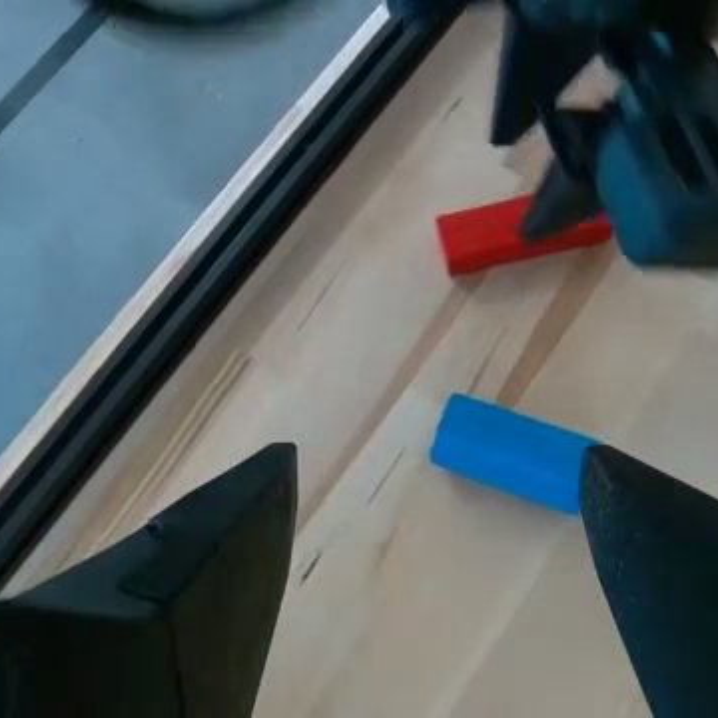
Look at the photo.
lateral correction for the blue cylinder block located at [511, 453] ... Right 35 millimeters
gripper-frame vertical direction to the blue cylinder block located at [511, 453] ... Down
